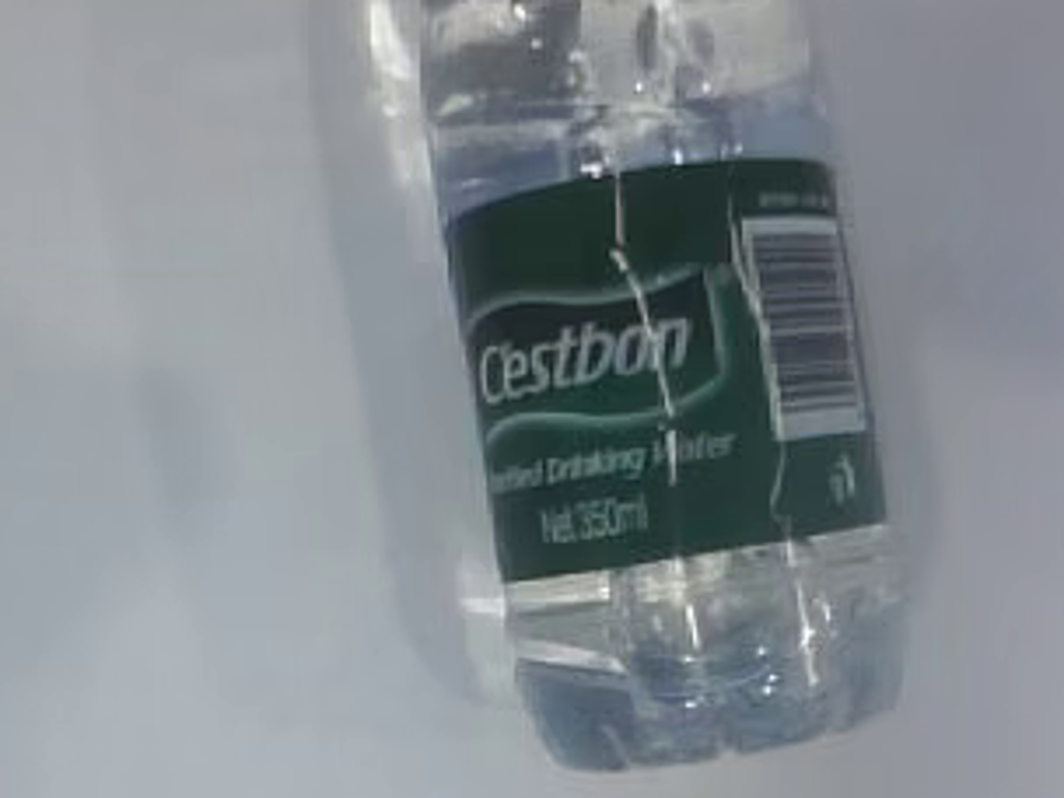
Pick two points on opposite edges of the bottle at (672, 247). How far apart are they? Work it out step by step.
Actual size ≈ 5.6 cm
Endpoints: (453, 282), (836, 221)
Size in pixels = √((836 − 453)² + (282 − 221)²) = 388 px
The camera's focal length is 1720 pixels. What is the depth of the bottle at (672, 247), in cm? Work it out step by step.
Distance = focal length × actual size / size in pixels = 1720 × 5.6 / 388 = 24.8 cm
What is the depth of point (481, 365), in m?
0.25
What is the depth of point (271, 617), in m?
0.28
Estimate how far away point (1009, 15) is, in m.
0.30
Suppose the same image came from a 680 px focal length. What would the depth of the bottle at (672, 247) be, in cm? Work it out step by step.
Distance = focal length × actual size / size in pixels = 680 × 5.6 / 388 = 9.8 cm
